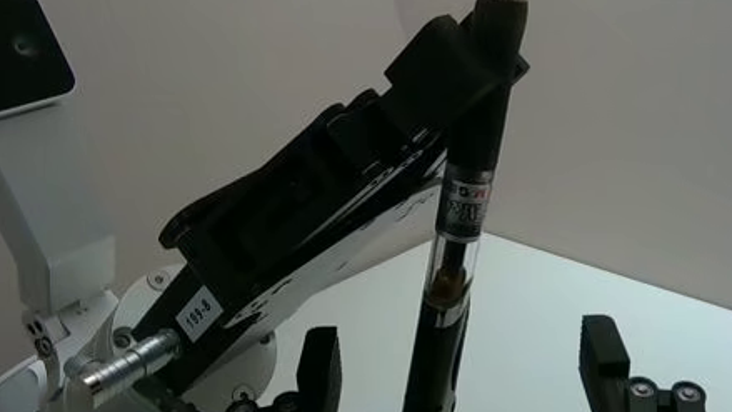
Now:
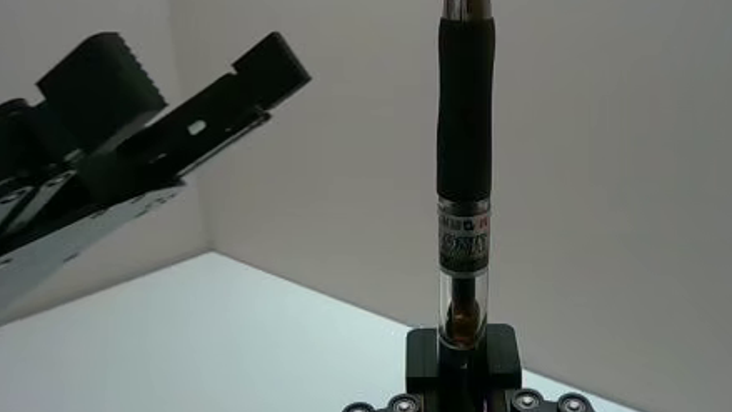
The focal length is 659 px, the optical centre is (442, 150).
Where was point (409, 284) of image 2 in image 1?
[679, 253]
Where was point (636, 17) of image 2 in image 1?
out of view
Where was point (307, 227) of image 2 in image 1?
[558, 199]
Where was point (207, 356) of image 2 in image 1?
[476, 335]
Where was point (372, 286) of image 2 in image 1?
[636, 256]
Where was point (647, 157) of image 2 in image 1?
out of view
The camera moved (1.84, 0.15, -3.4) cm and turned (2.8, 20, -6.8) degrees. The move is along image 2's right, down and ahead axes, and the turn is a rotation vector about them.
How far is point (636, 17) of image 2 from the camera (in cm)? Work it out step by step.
Same point in image 1: out of view, so can't triangulate
Estimated depth ≈ 43.8 cm
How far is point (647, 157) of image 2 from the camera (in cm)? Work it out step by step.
Same point in image 1: out of view, so can't triangulate
Estimated depth ≈ 45.9 cm
